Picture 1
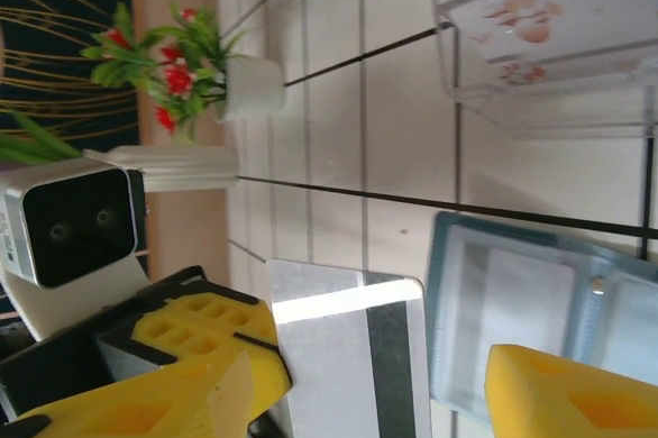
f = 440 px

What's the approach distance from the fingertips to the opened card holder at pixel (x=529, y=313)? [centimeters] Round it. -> Roughly 8 cm ahead of the tips.
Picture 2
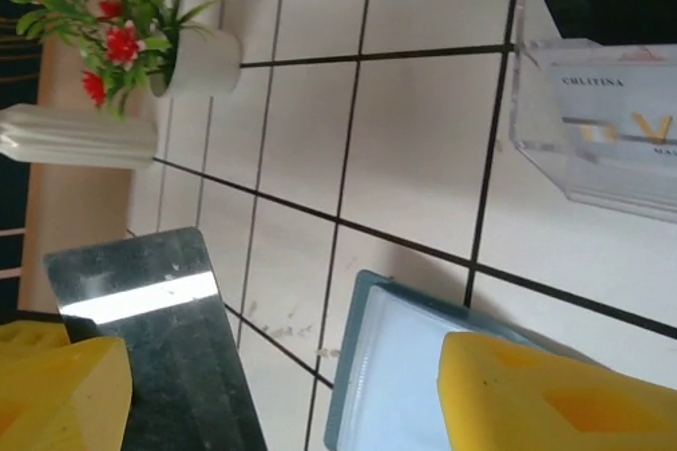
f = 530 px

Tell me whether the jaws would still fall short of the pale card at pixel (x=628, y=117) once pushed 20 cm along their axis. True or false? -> False
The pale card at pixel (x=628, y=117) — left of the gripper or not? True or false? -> False
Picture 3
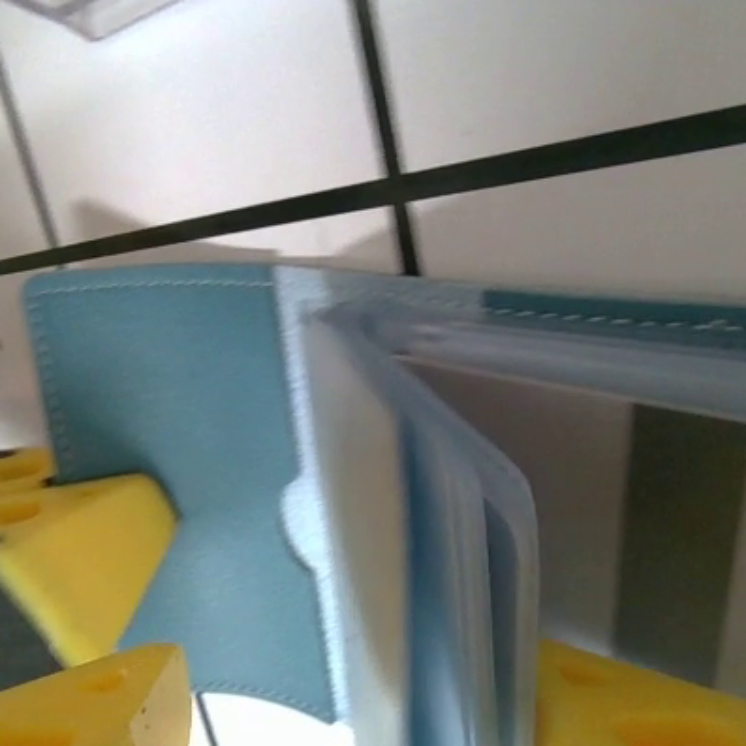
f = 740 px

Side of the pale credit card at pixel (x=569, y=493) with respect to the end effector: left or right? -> Right, judging by the image.
